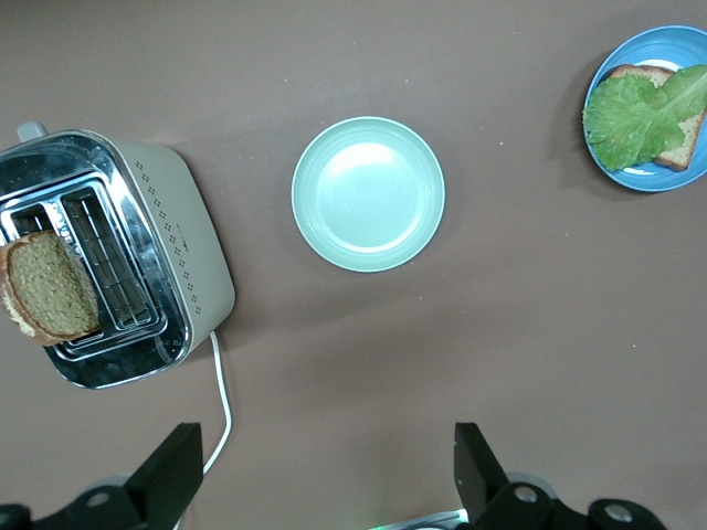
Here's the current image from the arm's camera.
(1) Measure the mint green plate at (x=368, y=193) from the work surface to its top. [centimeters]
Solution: 2.0 centimeters
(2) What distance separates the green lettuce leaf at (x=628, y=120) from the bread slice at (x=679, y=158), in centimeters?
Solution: 9.7 centimeters
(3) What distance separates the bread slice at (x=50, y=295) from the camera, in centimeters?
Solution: 39.9 centimeters
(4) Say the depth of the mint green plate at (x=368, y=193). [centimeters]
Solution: 57.4 centimeters
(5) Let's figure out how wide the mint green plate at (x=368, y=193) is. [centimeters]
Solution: 19.9 centimeters
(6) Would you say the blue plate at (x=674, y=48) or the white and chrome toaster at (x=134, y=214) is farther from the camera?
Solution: the blue plate
